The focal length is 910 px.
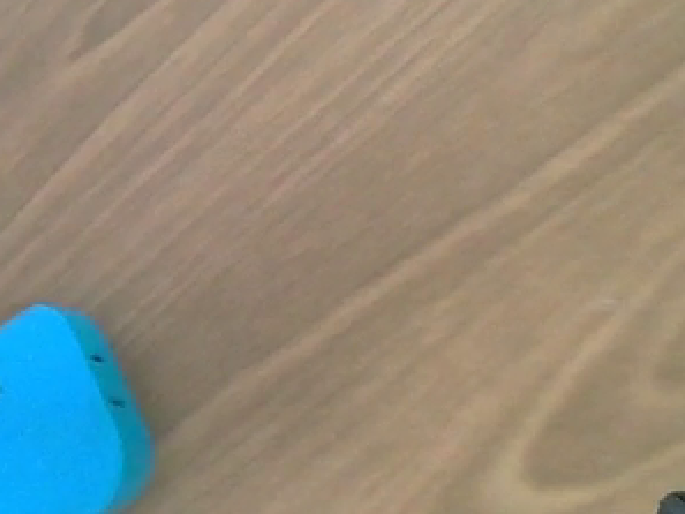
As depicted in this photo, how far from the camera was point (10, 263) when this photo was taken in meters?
0.25

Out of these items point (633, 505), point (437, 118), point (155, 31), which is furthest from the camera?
point (155, 31)

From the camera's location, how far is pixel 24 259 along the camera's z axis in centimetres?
24.6

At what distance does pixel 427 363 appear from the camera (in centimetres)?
21.3

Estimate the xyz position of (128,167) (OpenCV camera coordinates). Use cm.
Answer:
(-5.9, -2.5, 24.2)

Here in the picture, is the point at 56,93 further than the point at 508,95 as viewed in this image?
Yes

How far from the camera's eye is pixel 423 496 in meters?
0.21

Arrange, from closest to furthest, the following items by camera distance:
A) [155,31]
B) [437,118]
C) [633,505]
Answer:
1. [633,505]
2. [437,118]
3. [155,31]

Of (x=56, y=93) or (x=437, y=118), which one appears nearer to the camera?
(x=437, y=118)

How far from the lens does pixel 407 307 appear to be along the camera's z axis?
0.22m

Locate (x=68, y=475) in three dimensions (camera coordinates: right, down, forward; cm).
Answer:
(-6.7, 5.4, 21.5)

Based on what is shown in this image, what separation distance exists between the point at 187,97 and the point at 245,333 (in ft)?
0.21

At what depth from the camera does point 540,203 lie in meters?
0.21

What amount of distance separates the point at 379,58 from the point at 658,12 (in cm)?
6.3

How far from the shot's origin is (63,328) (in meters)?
0.22

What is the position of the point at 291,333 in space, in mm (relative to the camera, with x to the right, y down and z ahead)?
(-13, 19, 223)

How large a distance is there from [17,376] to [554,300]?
5.16 inches

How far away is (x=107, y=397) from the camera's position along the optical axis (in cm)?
21.7

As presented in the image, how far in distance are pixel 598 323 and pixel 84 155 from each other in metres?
0.14

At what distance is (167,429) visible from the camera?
22.8 cm

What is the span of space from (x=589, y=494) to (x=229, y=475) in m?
0.08

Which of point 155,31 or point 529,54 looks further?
point 155,31

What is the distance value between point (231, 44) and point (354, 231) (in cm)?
6.2
